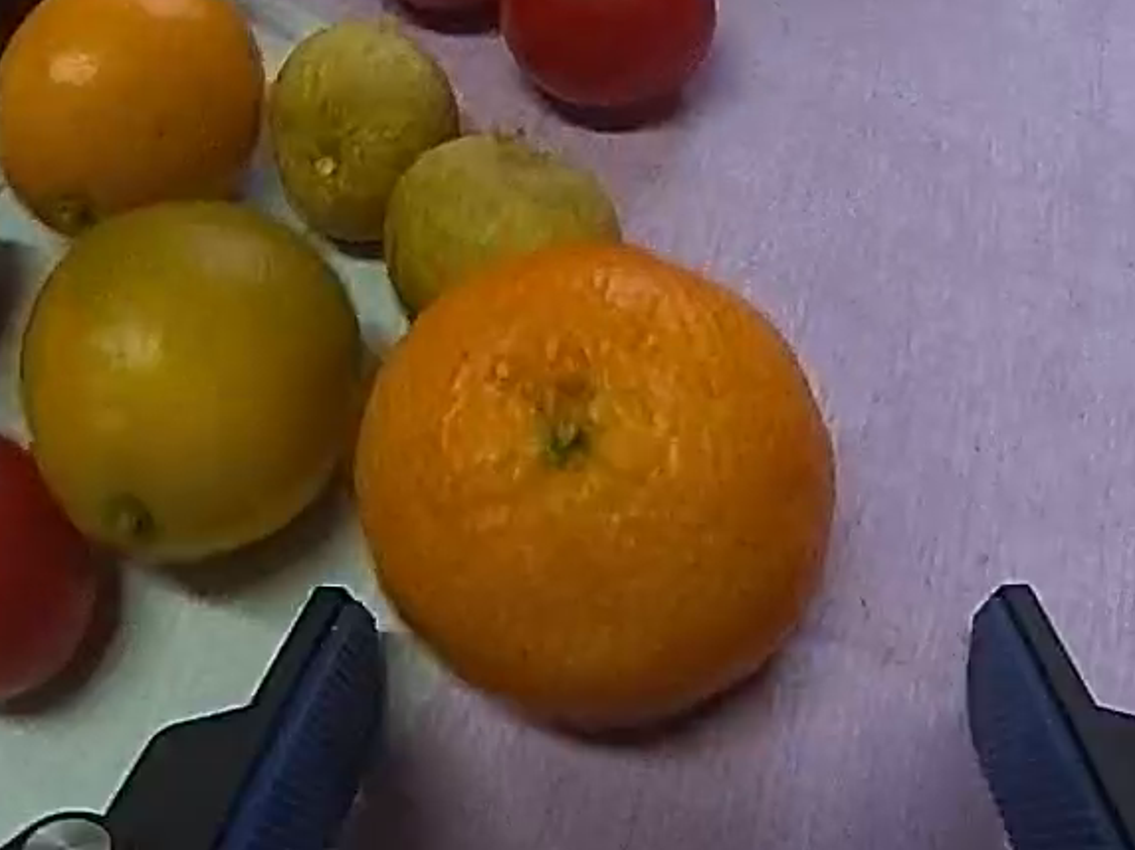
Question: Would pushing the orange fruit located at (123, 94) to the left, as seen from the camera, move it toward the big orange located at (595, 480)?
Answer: No

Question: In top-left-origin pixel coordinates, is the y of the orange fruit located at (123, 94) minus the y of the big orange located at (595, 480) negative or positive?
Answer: Negative

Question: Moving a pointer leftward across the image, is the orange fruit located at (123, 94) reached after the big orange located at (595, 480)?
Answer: Yes

